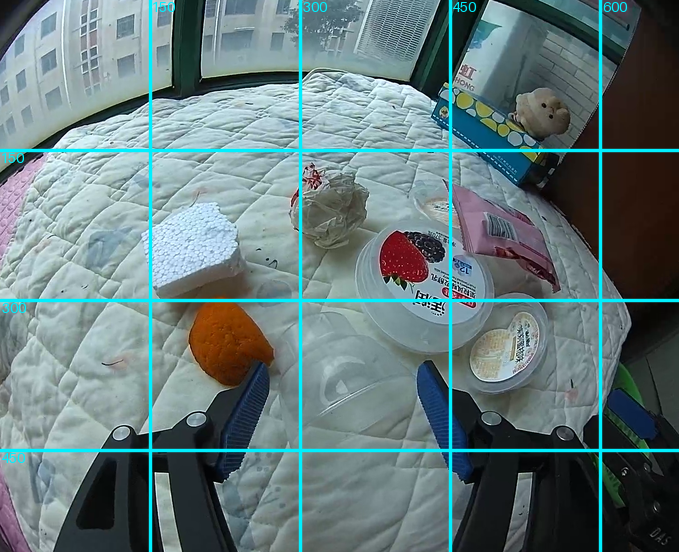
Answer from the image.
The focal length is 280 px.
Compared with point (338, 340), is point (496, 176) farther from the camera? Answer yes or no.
yes
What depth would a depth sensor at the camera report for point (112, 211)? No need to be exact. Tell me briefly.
Looks like 188 mm.
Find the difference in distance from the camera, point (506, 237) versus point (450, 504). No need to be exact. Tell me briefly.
Roughly 73 mm.
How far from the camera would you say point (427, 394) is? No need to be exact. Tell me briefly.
Close to 99 mm.
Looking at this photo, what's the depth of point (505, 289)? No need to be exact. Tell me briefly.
Maybe 223 mm.
